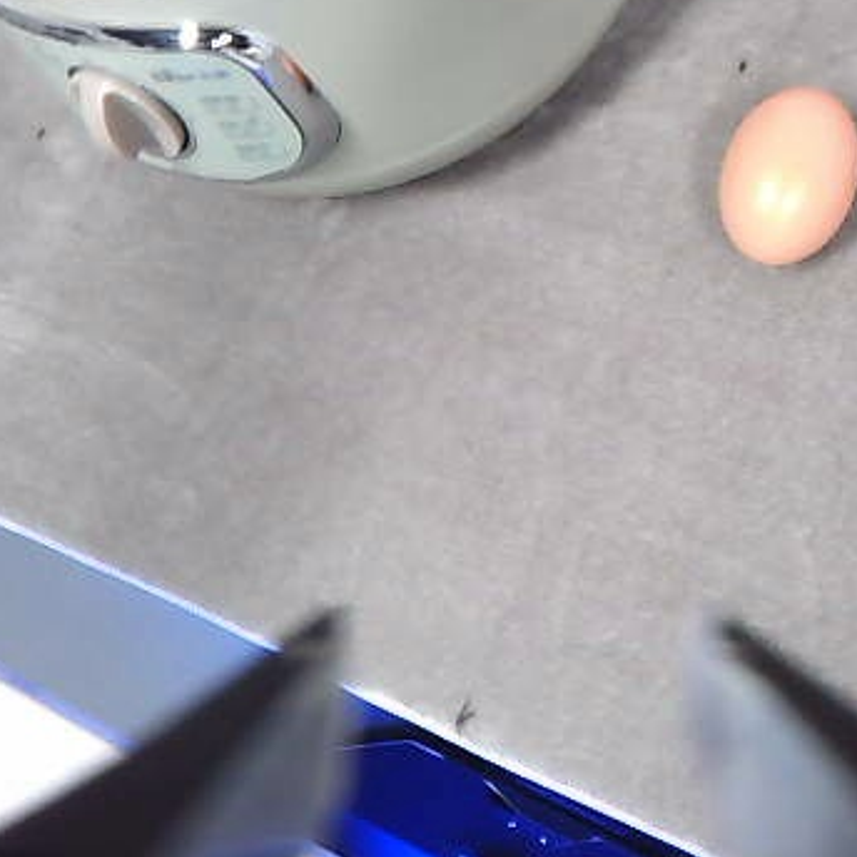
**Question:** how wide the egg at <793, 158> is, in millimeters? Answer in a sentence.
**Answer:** Side to side, the width of the egg at <793, 158> is about 42 millimeters.

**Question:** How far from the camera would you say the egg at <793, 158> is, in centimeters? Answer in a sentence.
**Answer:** Seen from the camera, the egg at <793, 158> lies at a depth of 35 centimeters.

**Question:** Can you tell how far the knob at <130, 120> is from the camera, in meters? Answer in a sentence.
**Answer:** Along the camera's viewing axis, the knob at <130, 120> is 0.36 meters out.

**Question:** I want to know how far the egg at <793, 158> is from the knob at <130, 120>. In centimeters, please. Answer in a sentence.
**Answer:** The knob at <130, 120> lies at a distance from the egg at <793, 158> of about 21 centimeters.

